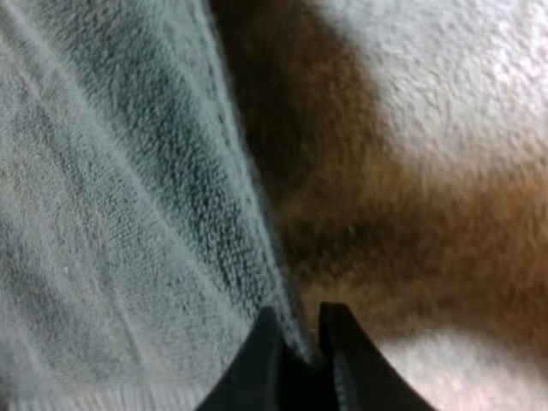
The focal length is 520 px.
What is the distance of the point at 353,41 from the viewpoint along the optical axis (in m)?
0.13

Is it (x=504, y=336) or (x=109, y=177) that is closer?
(x=504, y=336)

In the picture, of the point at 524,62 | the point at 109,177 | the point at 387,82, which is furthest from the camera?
the point at 109,177

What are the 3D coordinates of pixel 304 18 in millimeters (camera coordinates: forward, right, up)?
(133, 6, 50)

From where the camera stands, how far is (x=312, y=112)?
0.459 feet

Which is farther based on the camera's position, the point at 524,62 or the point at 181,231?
the point at 181,231

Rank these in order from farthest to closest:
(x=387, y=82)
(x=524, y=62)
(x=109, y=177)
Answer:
(x=109, y=177) → (x=387, y=82) → (x=524, y=62)

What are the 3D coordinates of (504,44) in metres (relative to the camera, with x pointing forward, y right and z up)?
(0.106, 0.045, 0.034)

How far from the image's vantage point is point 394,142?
12.8 cm

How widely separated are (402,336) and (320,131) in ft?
0.20

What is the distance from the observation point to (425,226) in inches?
5.11

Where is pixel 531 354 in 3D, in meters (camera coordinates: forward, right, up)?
(0.122, 0.058, -0.033)

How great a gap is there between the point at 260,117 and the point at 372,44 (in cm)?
3.2

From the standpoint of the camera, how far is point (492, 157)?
0.11 meters

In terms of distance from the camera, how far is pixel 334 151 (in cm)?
14.0

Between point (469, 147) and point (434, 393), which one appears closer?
point (469, 147)

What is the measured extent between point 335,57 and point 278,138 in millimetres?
25

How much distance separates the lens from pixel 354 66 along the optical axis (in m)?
0.13

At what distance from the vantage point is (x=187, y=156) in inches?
5.25

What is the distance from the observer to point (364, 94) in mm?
129

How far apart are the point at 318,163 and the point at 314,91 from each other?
1.9 centimetres
